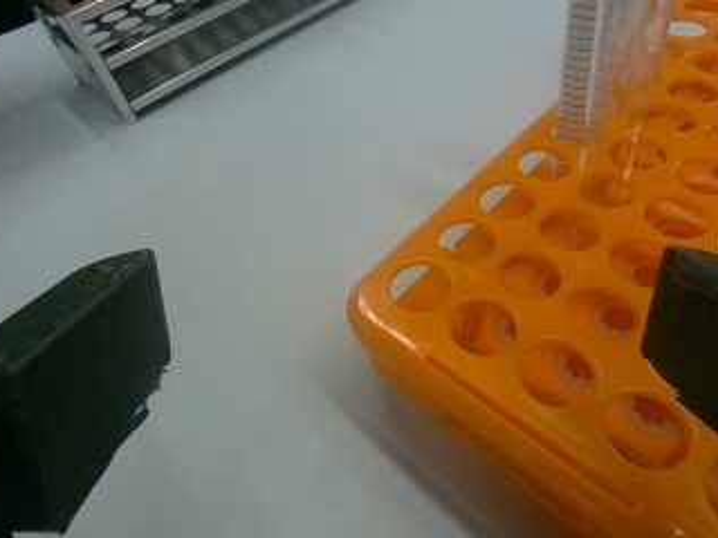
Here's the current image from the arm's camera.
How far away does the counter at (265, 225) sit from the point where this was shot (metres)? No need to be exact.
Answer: Roughly 0.25 metres.
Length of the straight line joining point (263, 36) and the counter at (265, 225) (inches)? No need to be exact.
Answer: roughly 7 inches
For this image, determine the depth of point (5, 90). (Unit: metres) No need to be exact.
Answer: Estimated at 0.40 metres.
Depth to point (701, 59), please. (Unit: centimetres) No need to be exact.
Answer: I'd say 19 centimetres.
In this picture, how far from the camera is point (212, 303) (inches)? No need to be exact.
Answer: Close to 9 inches.
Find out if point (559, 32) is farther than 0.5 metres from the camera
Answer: No.
